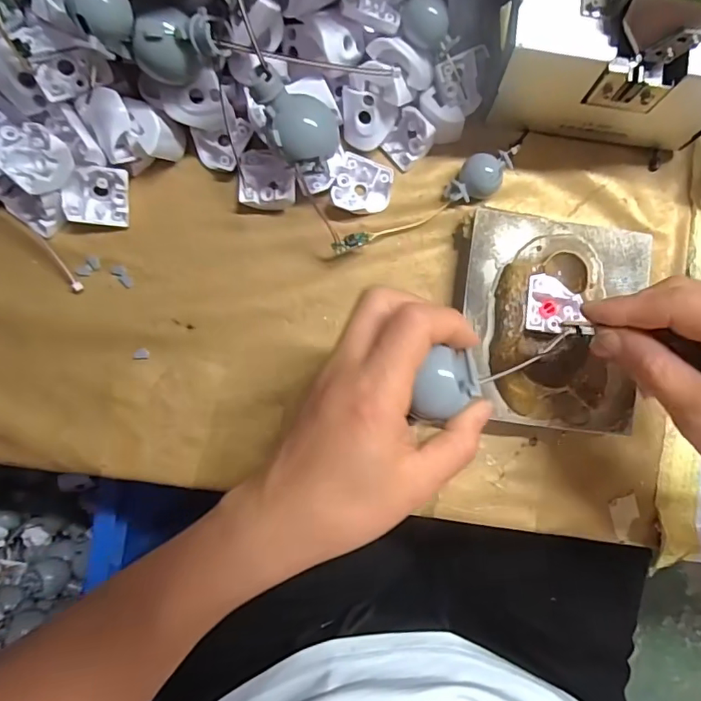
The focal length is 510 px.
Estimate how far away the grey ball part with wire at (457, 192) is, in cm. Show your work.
Opposite edges: (340, 255), (517, 146)
Physical size ≈ 12.1 cm
Apparent size = √((517 − 340)² + (255 − 146)²) = 208 px
Distance from the camera = focal length × physical size ÷ apparent size = 510 × 12.1 ÷ 208 = 29.7 cm
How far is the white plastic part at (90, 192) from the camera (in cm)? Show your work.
Opposite edges: (60, 196), (129, 196)
Physical size ≈ 3.7 cm
Apparent size = 129 − 60 = 69 px
Distance from the camera = focal length × physical size ÷ apparent size = 510 × 3.7 ÷ 69 = 27.3 cm
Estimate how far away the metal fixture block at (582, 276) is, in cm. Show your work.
Opposite edges: (556, 220), (556, 429)
Physical size ≈ 11.8 cm
Apparent size = 429 − 220 = 209 px
Distance from the camera = focal length × physical size ÷ apparent size = 510 × 11.8 ÷ 209 = 28.8 cm
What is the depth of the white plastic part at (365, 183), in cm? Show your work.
Opposite edges: (330, 174), (393, 174)
Physical size ≈ 3.7 cm
Apparent size = 393 − 330 = 63 px
Distance from the camera = focal length × physical size ÷ apparent size = 510 × 3.7 ÷ 63 = 30.0 cm
